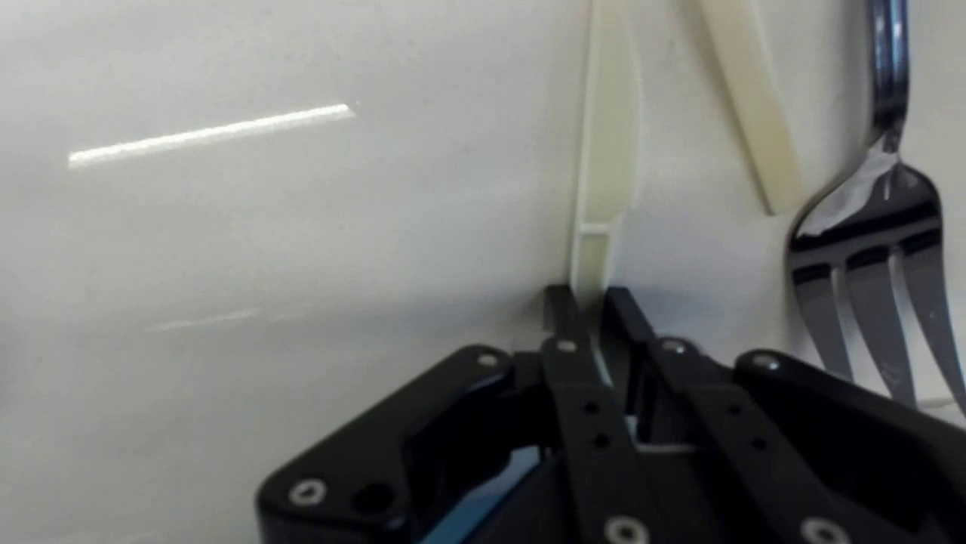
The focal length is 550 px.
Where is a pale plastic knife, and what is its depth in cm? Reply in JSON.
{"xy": [607, 152], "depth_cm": 15.4}
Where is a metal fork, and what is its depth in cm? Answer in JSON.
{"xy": [869, 227], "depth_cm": 16.2}
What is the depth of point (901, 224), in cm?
16.2
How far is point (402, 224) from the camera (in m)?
0.164
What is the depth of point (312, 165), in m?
0.156
